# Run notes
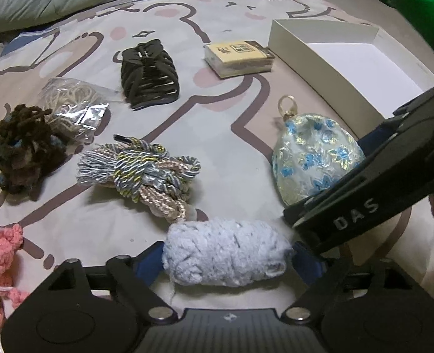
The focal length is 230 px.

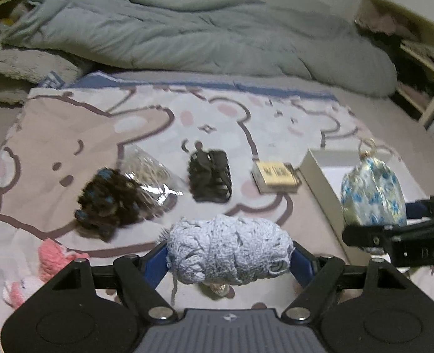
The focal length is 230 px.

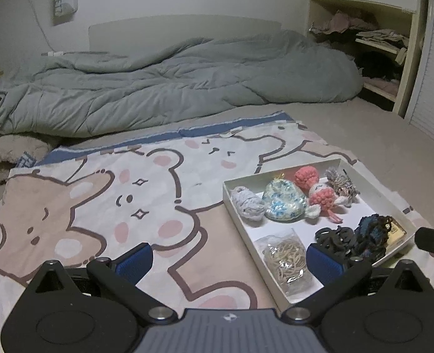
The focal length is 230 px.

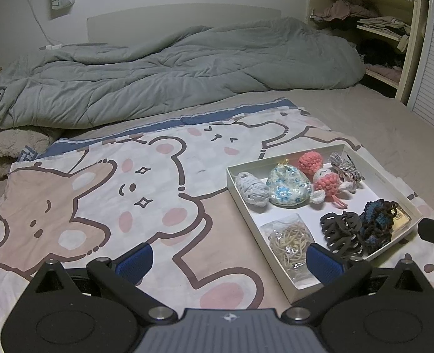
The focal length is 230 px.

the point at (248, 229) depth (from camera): 38.8 cm.
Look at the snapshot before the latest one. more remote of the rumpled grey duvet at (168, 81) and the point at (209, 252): The rumpled grey duvet at (168, 81).
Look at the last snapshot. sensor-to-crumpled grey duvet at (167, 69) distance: 88.3 cm.
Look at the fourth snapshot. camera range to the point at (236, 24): 104.6 cm.
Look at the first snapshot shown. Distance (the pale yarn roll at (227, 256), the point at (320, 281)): 5.7 cm.
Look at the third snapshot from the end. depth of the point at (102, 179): 25.0 cm.
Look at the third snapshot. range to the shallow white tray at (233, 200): 43.9 cm.
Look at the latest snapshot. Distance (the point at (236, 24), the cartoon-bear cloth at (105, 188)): 107.1 cm.
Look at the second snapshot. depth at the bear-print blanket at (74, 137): 37.8 cm.
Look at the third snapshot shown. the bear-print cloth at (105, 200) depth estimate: 46.9 cm.
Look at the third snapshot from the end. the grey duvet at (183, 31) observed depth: 66.6 cm.
